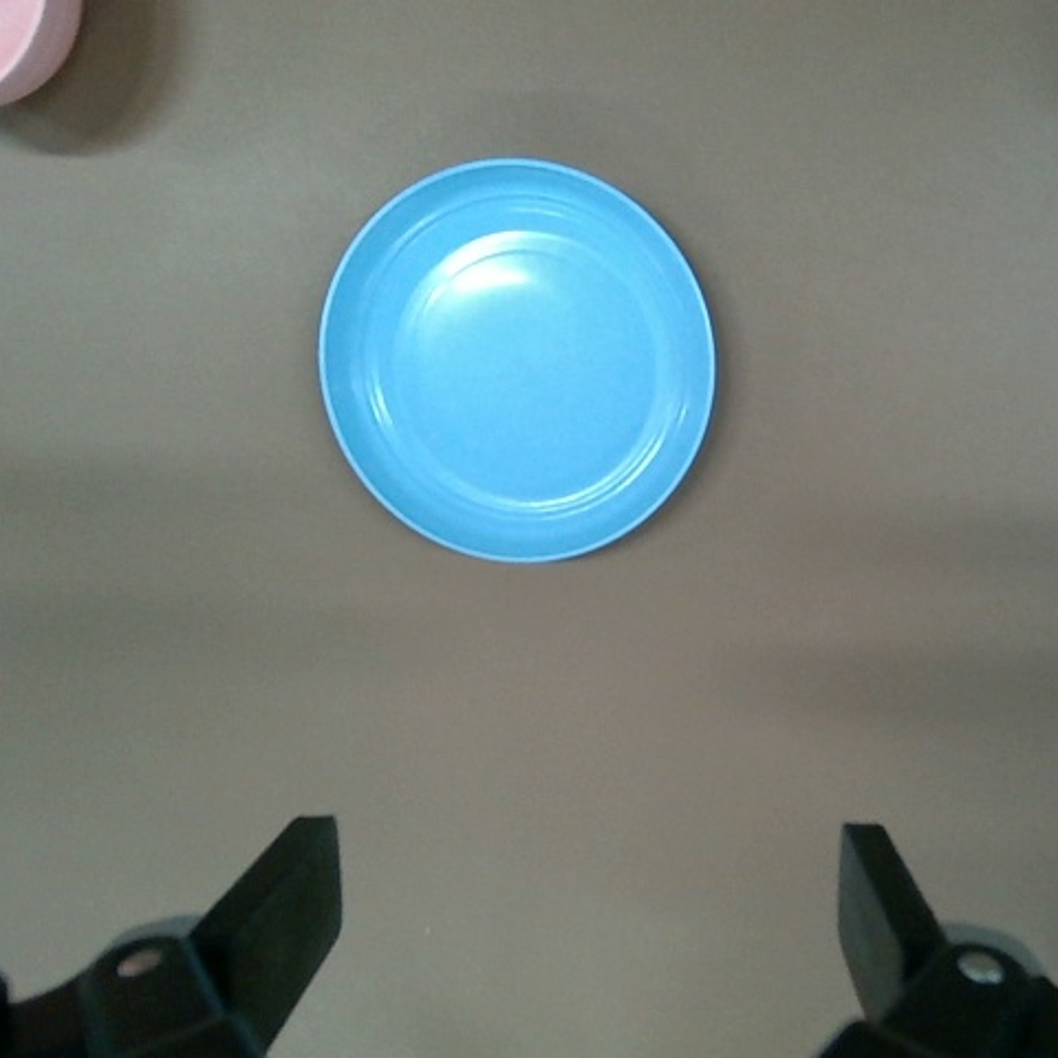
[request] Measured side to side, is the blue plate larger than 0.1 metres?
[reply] yes
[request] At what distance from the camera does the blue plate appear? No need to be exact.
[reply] roughly 0.44 metres
